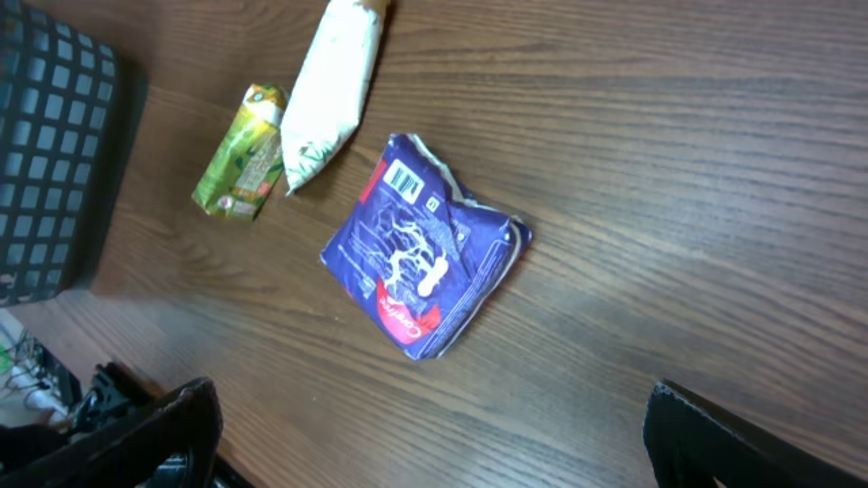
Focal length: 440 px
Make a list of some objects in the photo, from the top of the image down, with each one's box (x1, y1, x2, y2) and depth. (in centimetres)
1. white plastic tube: [281, 0, 389, 194], 39.5 cm
2. gray plastic basket: [0, 0, 126, 306], 48.7 cm
3. green yellow box: [193, 84, 288, 221], 42.4 cm
4. purple snack packet: [321, 134, 532, 361], 31.5 cm

